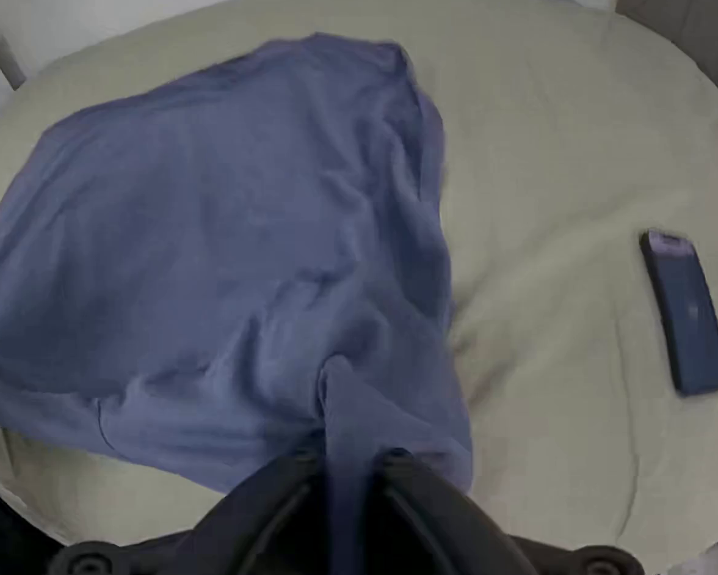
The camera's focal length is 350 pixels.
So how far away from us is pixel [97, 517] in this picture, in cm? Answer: 17.0
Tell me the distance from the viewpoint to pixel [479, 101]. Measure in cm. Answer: 33.8
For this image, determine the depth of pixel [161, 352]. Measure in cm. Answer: 22.6
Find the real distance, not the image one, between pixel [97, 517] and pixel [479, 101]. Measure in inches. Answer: 20.8
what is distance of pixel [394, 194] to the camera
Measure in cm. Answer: 26.5
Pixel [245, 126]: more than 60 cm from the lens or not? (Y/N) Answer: N.
